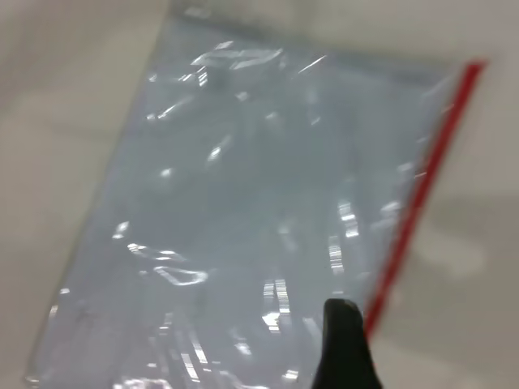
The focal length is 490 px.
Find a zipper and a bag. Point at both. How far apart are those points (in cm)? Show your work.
Zipper: at (421, 185), depth ≈ 31.7 cm
Bag: at (260, 211), depth ≈ 34.8 cm
Gap in the image plane ≈ 10.3 cm
Depth gap = 34.8 - 31.7 = 3.1 cm
Distance = √(gap in the image plane² + depth gap²) = √(10.3² + 3.1²) = 10.8 cm
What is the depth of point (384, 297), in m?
0.32
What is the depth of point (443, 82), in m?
0.32
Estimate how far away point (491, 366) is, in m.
0.30
